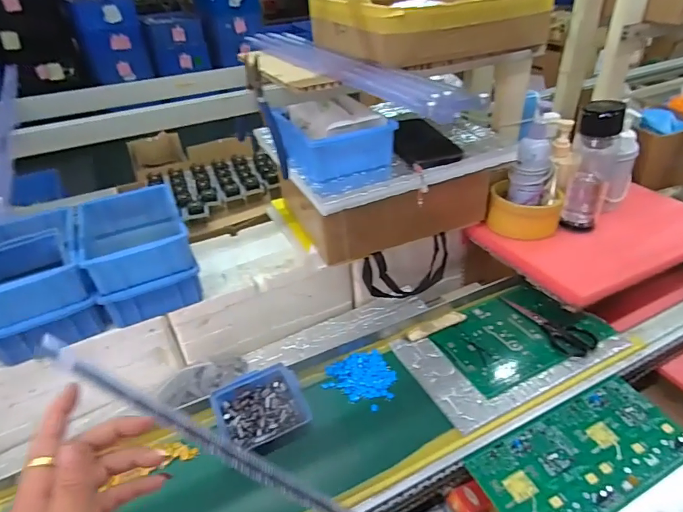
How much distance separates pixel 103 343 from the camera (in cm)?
62.4

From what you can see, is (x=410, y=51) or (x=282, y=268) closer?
(x=410, y=51)

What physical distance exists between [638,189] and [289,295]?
702 millimetres

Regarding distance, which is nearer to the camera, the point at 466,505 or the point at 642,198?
the point at 466,505

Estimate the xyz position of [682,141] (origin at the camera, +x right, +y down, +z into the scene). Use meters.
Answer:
(0.689, -0.232, 0.863)

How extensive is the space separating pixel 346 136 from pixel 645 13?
62.7 cm

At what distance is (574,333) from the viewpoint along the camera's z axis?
2.049 ft

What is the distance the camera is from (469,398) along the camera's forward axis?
0.561 meters

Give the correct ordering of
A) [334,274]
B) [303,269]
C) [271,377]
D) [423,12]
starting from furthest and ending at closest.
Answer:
[334,274], [303,269], [271,377], [423,12]

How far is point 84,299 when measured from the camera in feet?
1.933

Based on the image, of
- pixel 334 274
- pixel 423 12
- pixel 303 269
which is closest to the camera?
pixel 423 12

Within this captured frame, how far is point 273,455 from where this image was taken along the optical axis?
0.539 meters

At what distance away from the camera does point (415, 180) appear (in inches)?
23.70

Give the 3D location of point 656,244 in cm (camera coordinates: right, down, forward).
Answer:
(52.8, -1.9, 71.5)

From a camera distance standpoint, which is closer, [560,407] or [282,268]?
[560,407]

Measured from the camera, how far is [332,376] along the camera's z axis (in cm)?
61.5

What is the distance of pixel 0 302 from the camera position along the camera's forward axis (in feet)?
1.769

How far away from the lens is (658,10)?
0.746m

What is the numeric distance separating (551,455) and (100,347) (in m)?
0.601

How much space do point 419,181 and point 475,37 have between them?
7.58 inches

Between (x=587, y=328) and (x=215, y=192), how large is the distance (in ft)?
2.326

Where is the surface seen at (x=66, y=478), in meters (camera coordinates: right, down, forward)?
(-0.159, 0.129, 0.262)

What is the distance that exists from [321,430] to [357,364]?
10.2cm
